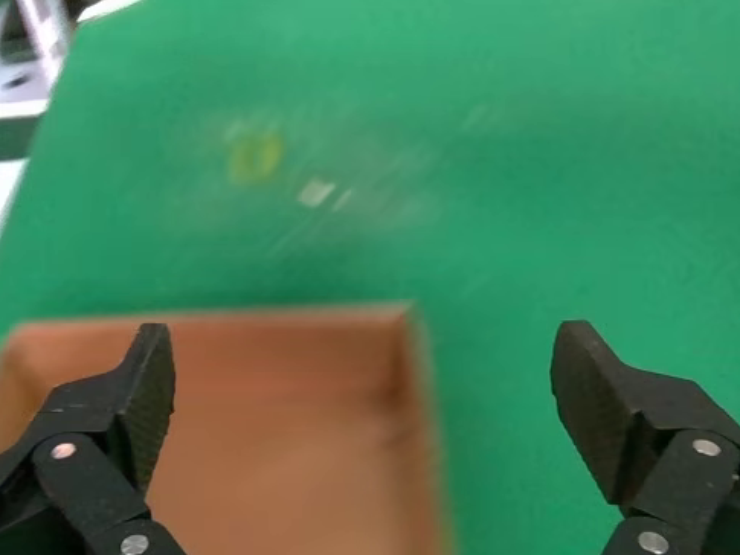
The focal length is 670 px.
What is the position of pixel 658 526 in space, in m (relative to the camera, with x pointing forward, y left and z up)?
(0.091, -0.039, -0.034)

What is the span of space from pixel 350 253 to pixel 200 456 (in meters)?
0.145

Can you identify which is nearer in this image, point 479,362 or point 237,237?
point 479,362

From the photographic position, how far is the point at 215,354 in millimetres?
287

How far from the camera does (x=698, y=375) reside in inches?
12.70

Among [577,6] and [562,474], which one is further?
[577,6]

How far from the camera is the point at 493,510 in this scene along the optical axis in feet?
0.901

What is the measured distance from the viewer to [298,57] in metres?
0.525

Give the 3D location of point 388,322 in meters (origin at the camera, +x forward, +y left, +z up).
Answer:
(0.280, -0.007, -0.019)

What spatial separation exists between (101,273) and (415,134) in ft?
0.730

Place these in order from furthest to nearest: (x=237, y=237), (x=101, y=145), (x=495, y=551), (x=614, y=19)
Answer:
(x=614, y=19)
(x=101, y=145)
(x=237, y=237)
(x=495, y=551)

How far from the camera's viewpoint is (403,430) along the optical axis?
29.7cm

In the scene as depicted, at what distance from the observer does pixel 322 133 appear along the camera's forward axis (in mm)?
457

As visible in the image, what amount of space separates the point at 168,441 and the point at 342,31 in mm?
383

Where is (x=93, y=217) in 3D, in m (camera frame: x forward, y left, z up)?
(0.400, 0.171, 0.037)

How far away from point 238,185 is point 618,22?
34.2 cm

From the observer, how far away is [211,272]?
0.368m

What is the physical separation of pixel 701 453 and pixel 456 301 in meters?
0.246

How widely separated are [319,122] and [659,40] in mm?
275

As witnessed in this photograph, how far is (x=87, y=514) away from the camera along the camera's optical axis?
3.60 inches

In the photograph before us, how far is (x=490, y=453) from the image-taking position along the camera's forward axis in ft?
0.963

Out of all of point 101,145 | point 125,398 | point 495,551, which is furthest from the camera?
point 101,145

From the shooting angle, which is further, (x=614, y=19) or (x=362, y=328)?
(x=614, y=19)
